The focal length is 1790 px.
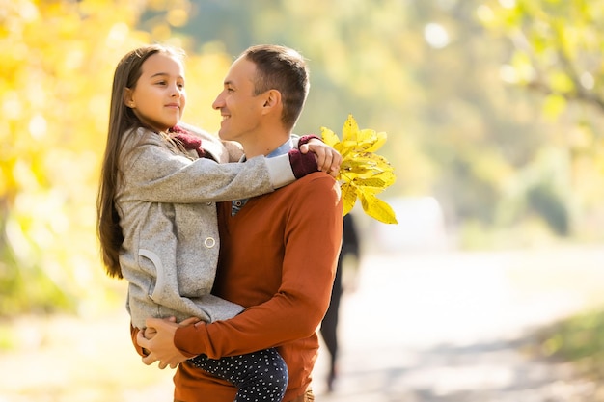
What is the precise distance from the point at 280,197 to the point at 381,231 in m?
70.5

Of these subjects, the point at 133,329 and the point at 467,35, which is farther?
the point at 467,35

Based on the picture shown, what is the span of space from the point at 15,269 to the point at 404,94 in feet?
160

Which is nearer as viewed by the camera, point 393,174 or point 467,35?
point 393,174

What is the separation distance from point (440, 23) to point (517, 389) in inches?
2212

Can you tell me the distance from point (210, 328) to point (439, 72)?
73626 mm

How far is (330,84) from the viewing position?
66461 mm

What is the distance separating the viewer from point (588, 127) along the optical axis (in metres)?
20.1

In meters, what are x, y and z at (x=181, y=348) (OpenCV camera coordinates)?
(-0.36, 0.44, 5.36)

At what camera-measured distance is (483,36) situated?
76.4 metres

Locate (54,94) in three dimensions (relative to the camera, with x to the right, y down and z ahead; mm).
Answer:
(-2453, -1052, 17757)

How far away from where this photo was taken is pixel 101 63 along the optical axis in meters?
19.4

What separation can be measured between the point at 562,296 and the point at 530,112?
45568 mm

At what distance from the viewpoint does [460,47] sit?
78.1m

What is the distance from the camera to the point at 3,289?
80.7 feet

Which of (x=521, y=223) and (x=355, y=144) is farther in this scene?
(x=521, y=223)

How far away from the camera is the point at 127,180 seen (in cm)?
577

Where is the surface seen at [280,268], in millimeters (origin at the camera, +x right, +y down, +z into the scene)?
(-67, 210, 5557)

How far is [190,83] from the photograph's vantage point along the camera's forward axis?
24.1 metres

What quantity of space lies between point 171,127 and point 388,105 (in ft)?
217

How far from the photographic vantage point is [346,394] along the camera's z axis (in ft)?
58.2

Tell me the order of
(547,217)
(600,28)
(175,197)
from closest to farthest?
(175,197), (600,28), (547,217)

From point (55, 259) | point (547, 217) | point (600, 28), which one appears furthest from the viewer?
point (547, 217)
